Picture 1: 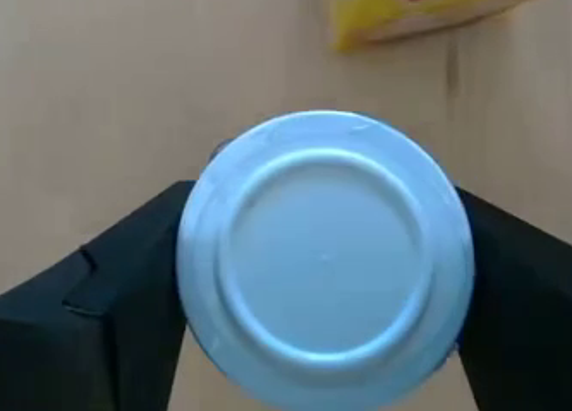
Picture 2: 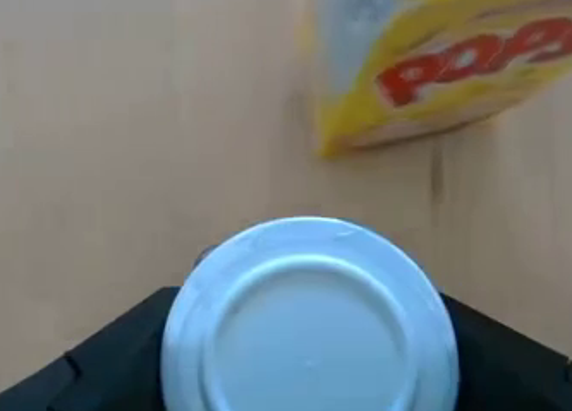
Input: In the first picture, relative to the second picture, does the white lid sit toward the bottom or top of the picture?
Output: top
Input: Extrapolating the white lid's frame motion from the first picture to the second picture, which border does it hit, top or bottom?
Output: bottom
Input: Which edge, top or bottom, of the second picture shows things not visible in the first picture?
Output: top
